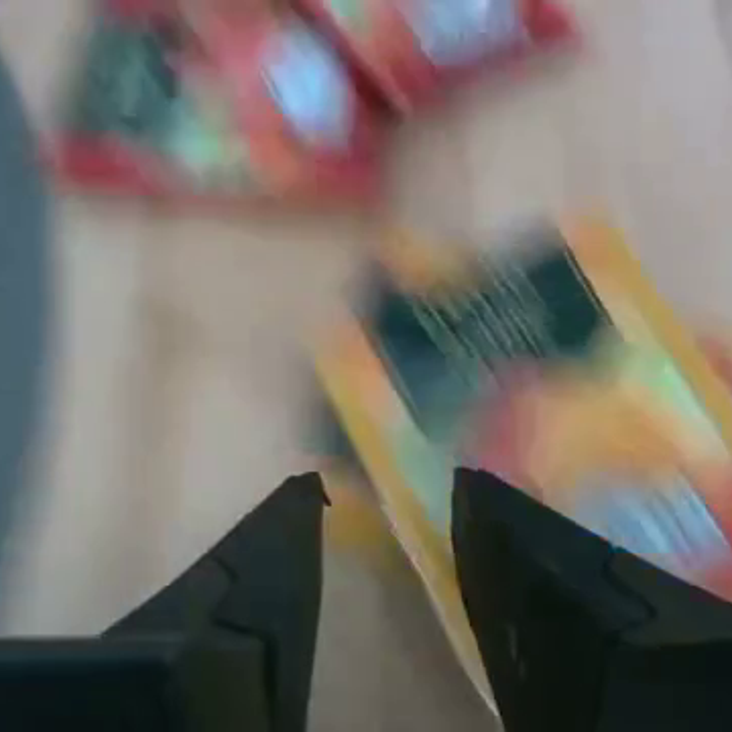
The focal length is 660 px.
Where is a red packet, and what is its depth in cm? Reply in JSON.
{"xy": [218, 112], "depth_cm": 15.4}
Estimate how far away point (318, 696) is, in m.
0.110
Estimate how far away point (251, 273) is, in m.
0.141
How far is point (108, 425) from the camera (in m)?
0.128
